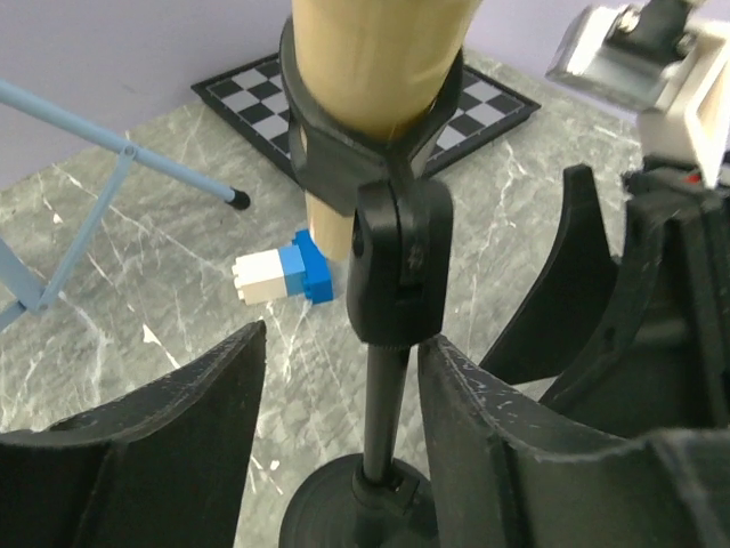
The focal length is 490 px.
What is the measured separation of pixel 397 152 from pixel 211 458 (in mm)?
73

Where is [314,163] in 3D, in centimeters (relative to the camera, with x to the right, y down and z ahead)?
(-1.2, -2.6, 11.8)

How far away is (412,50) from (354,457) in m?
0.314

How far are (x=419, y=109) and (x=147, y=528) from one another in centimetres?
8.8

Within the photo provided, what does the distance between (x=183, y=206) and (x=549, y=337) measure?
412mm

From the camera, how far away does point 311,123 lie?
0.105 m

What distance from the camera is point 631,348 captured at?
0.145m

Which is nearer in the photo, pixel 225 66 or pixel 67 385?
pixel 67 385

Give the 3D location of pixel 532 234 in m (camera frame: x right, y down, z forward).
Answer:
(0.171, -0.040, 0.505)

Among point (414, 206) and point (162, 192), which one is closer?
point (414, 206)

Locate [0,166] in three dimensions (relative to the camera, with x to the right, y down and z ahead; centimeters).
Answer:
(-39.7, -11.7, 52.9)

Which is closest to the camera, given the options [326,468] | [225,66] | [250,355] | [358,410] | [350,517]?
[250,355]

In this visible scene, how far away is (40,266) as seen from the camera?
471mm

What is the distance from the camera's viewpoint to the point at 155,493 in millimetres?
71

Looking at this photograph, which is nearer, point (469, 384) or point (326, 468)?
point (469, 384)

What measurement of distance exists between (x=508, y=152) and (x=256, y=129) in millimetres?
299

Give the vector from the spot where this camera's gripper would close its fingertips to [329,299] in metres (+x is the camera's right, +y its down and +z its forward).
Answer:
(-0.025, 0.005, 0.298)

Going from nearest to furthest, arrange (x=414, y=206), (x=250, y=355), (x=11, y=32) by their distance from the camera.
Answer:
(x=414, y=206), (x=250, y=355), (x=11, y=32)

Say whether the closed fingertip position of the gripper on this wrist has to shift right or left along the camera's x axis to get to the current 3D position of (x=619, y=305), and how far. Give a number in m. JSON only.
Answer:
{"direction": "right", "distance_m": 0.083}

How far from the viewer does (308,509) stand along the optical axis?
323mm

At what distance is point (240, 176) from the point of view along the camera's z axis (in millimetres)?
554

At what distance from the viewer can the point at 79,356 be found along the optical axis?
411mm

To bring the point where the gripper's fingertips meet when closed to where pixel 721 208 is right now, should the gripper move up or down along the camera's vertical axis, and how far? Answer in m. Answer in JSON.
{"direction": "up", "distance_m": 0.035}

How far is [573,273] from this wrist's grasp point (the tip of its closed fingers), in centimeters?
13.9

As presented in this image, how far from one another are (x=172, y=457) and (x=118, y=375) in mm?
370

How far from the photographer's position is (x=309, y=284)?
0.425 meters

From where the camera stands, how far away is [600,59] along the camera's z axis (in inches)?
6.51
